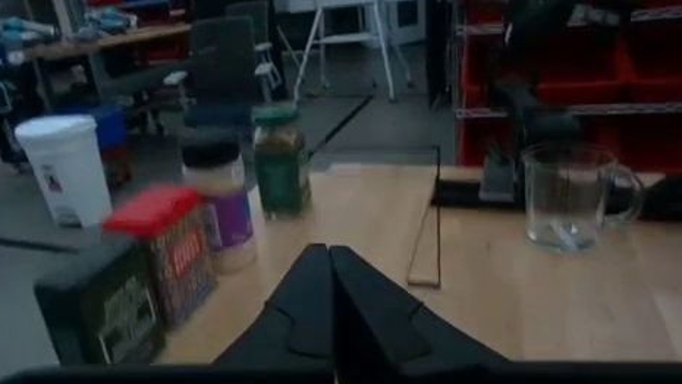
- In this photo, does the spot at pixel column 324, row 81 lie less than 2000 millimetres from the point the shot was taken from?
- no
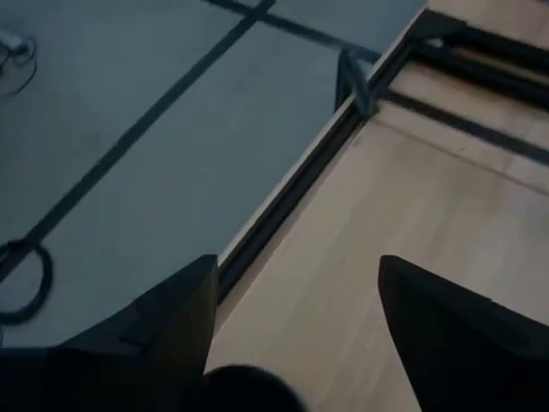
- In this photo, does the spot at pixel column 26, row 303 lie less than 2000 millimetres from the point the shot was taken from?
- yes
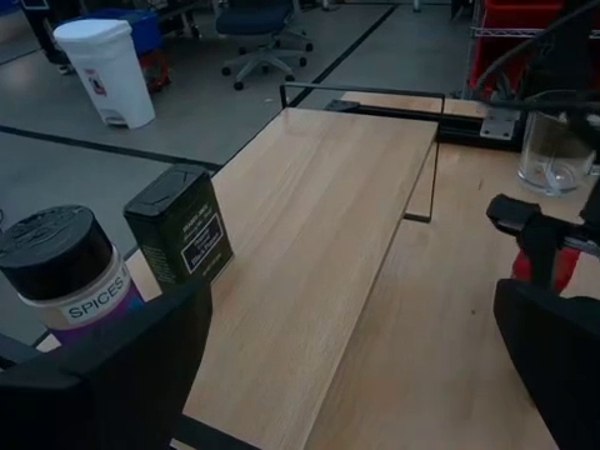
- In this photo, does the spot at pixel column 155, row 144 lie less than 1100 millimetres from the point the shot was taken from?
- no
